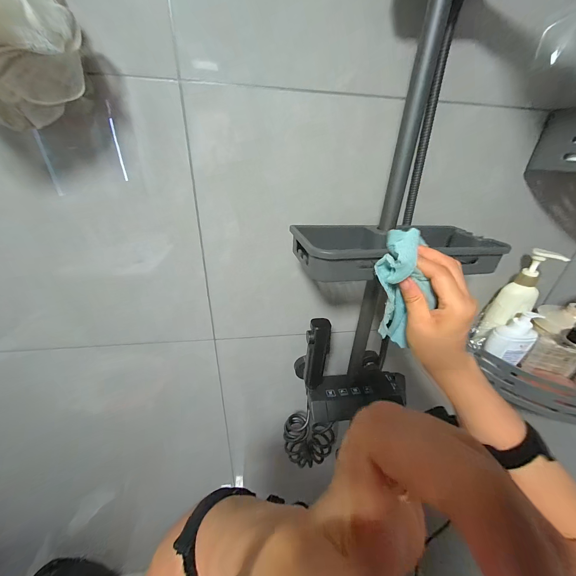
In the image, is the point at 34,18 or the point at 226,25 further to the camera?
the point at 226,25

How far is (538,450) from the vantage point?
0.814 feet

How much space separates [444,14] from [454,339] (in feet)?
1.109

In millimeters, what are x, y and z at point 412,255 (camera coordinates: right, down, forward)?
(123, -33, 244)

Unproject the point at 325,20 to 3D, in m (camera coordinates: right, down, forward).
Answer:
(0.044, -0.315, 0.288)

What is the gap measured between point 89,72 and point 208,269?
0.276m

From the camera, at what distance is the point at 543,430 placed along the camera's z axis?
0.555m

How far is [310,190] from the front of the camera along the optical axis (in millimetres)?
382

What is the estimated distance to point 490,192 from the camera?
44.8 cm

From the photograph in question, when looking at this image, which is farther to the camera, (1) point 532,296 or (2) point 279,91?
(1) point 532,296

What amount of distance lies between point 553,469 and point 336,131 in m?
0.468

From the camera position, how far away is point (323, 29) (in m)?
0.292

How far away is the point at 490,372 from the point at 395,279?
1.429 feet

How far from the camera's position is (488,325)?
517mm

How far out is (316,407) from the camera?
458 millimetres

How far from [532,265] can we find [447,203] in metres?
0.194

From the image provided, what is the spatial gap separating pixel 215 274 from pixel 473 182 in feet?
1.643

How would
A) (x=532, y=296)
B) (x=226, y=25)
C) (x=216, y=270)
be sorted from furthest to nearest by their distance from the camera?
(x=532, y=296) → (x=216, y=270) → (x=226, y=25)

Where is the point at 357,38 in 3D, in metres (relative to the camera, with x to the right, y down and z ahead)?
(0.084, -0.305, 0.300)

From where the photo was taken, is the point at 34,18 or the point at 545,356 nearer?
the point at 34,18

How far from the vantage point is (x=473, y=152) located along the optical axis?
431mm

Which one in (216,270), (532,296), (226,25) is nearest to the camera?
(226,25)

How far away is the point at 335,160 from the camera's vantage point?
1.194ft
